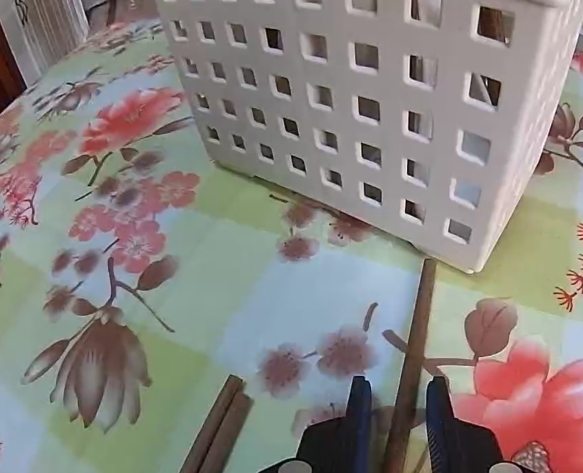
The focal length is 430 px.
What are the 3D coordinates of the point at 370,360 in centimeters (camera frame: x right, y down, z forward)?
(2.5, 4.1, 13.3)

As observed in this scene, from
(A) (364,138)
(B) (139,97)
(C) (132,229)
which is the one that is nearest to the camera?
(A) (364,138)

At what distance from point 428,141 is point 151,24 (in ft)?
1.360

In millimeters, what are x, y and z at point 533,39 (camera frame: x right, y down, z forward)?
(48, -44, 73)

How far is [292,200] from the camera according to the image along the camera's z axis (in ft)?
0.616

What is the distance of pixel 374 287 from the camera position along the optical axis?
5.95 inches

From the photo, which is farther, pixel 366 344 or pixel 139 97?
pixel 139 97

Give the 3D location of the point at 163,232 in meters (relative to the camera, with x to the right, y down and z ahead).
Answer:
(-0.059, -0.003, 0.191)

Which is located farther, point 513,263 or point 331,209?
point 331,209

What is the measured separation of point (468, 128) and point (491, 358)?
76 millimetres

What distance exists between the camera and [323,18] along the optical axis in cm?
10.7

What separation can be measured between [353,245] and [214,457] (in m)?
0.093

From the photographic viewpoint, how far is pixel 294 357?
0.458 ft

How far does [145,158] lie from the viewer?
23.3cm

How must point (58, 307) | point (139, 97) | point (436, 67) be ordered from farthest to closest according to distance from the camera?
point (139, 97) → point (58, 307) → point (436, 67)

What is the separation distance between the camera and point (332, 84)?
123mm

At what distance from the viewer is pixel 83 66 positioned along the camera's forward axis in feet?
1.239

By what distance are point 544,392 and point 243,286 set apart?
115mm

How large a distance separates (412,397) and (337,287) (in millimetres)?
49

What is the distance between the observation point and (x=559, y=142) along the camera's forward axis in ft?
0.618

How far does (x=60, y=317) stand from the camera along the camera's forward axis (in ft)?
0.566

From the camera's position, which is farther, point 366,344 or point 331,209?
point 331,209
